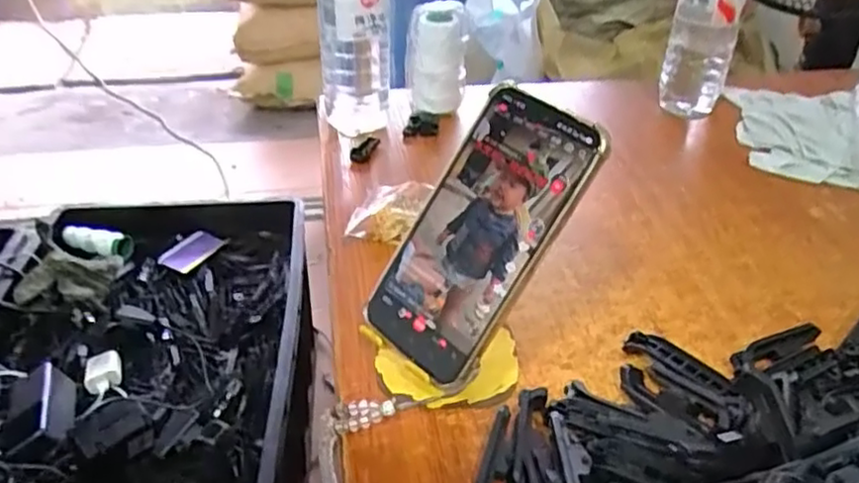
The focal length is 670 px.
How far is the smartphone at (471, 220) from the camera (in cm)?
38.7
